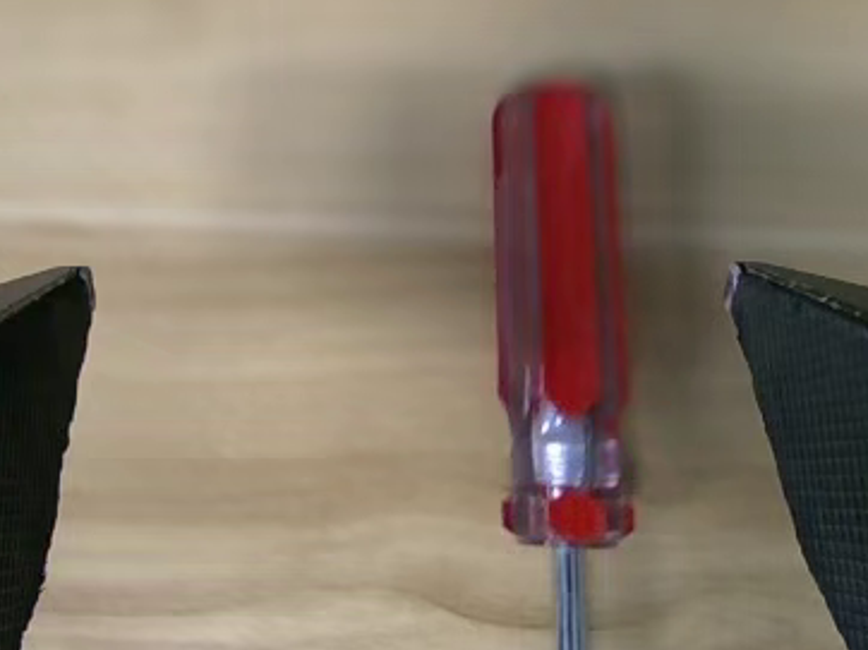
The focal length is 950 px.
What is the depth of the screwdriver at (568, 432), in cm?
17.8
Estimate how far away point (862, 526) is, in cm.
7.8
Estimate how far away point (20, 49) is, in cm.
21.5
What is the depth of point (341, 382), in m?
0.19
